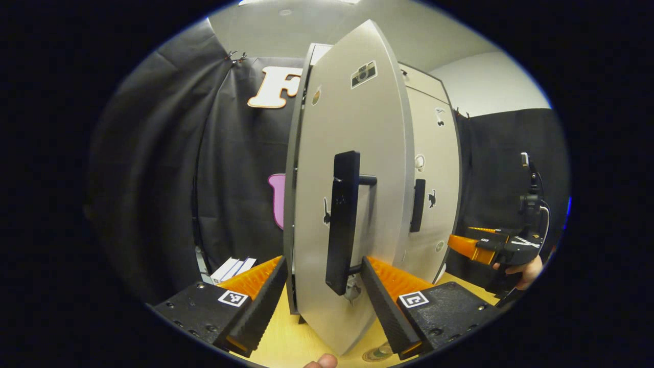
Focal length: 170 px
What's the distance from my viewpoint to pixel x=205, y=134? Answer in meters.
0.473 m

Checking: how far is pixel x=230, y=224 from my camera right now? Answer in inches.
22.1 in

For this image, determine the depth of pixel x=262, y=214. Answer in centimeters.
59.7 cm

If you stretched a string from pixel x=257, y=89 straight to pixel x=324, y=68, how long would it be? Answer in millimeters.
473 mm

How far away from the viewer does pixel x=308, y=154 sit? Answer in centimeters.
26.8 cm

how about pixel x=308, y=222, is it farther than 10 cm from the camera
yes

